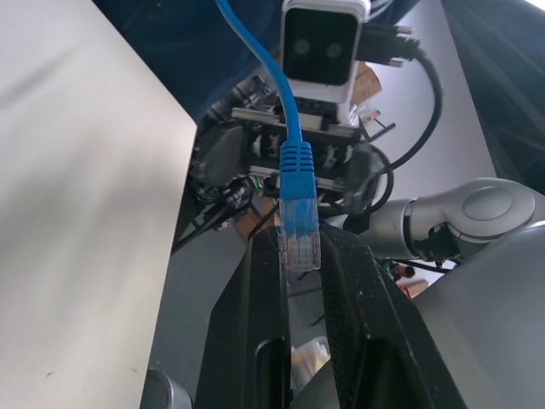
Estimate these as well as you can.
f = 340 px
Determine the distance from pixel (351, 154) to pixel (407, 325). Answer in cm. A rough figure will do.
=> I get 14 cm.
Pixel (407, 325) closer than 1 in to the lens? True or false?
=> False
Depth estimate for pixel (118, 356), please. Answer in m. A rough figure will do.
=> That's 0.25 m.
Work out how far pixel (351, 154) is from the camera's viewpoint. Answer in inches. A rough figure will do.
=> Maybe 8 in.
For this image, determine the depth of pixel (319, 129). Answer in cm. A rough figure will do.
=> Roughly 20 cm.
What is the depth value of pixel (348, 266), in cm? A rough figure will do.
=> Maybe 7 cm.
